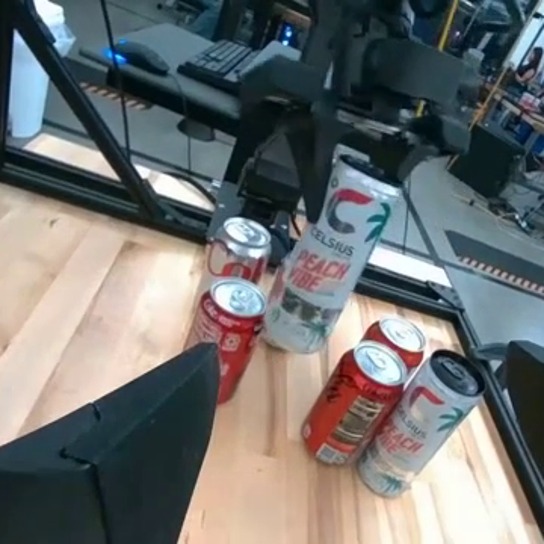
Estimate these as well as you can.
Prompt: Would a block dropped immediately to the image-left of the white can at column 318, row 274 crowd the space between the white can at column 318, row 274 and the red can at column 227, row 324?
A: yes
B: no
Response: A

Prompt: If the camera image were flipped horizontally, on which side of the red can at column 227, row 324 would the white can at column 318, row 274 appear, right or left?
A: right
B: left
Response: B

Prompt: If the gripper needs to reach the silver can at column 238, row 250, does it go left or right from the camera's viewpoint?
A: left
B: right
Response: A

